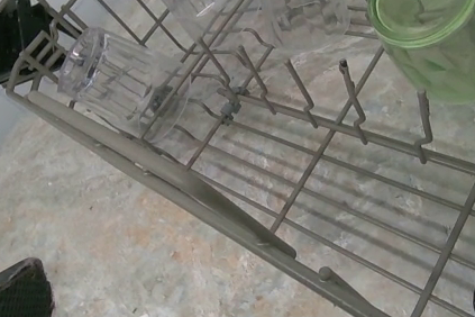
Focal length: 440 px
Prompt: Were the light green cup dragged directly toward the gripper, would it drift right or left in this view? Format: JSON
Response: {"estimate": "left"}

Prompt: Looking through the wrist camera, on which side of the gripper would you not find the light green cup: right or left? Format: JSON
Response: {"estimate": "left"}

